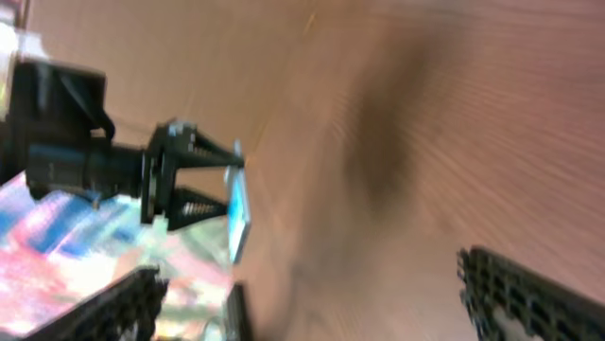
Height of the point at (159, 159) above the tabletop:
24.2cm
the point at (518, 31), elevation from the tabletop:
0.0cm
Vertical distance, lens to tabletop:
24.7cm
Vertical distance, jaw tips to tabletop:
19.7cm
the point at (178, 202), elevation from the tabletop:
20.4cm
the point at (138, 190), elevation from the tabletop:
25.1cm
